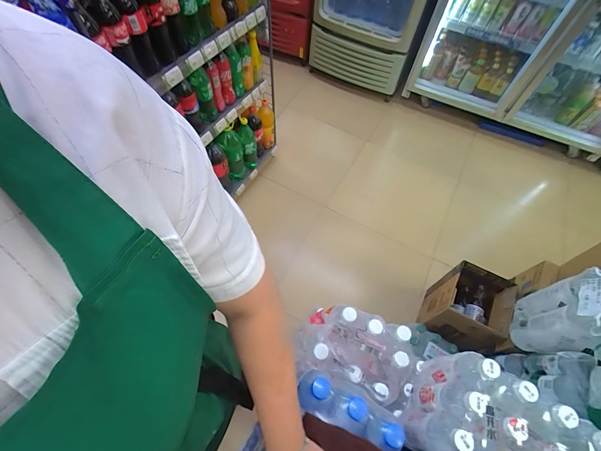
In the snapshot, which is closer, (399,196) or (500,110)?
(399,196)

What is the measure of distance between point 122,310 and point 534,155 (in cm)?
267.2

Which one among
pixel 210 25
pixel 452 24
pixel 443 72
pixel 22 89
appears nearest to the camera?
pixel 22 89

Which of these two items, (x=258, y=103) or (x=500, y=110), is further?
(x=500, y=110)

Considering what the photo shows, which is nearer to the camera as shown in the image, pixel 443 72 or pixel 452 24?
pixel 452 24

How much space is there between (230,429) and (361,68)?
2.303 metres

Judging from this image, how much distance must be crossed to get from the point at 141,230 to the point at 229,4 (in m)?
1.207

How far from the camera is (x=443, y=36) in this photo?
6.194 feet

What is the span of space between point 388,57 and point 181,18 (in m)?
1.491

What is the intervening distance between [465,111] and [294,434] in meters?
2.285

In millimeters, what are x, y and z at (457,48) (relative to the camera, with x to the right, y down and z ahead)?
(1006, -1130, 1936)

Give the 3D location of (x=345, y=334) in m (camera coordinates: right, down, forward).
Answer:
(0.099, 0.238, 0.661)

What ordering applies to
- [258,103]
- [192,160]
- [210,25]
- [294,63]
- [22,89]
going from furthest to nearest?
[294,63]
[258,103]
[210,25]
[192,160]
[22,89]

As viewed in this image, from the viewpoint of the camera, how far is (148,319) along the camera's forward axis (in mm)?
181

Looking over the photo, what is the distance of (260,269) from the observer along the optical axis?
319 mm

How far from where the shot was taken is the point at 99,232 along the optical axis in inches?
6.10

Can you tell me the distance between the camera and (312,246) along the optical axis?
1893mm

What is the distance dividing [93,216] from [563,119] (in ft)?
8.573

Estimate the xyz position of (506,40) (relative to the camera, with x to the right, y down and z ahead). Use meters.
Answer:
(1.207, -1.088, 1.776)

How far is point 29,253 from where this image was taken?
144 mm

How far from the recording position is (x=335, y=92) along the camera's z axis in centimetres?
227.4

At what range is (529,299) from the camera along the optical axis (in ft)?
3.056

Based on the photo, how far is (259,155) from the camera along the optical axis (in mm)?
1762
